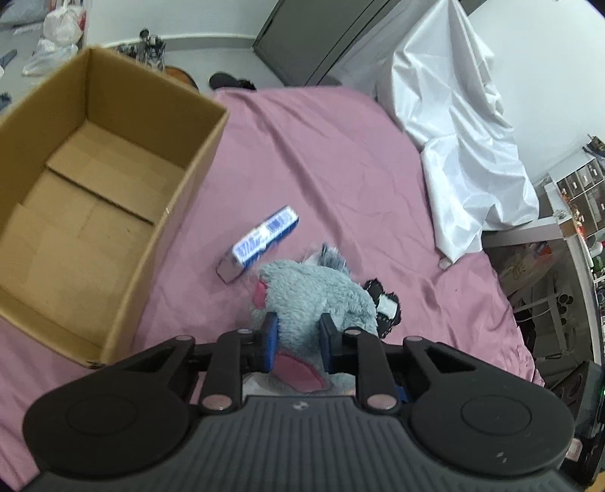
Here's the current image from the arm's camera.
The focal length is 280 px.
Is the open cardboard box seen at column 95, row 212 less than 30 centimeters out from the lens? Yes.
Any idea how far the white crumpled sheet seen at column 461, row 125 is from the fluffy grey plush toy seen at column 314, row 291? It comes to 65.9 centimeters.
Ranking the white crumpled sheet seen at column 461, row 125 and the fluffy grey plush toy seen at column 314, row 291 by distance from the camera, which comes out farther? The white crumpled sheet is more distant.
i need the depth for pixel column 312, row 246 Its depth is about 28.7 centimeters.
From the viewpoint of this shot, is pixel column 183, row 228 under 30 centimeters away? Yes.
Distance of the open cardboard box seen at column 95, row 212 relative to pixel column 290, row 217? The distance is about 17.0 centimeters.
